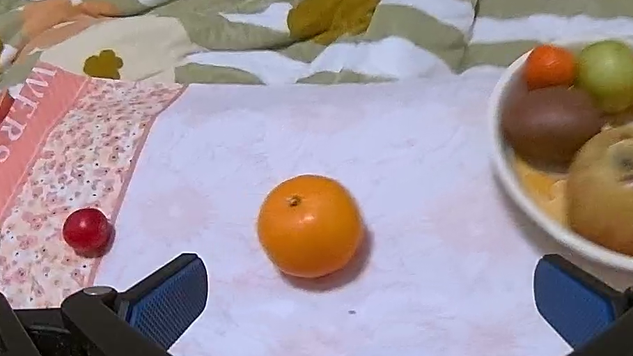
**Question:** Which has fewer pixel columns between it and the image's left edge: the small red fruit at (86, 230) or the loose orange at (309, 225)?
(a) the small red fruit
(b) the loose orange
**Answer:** a

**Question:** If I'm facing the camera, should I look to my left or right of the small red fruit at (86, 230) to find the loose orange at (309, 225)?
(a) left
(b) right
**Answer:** a

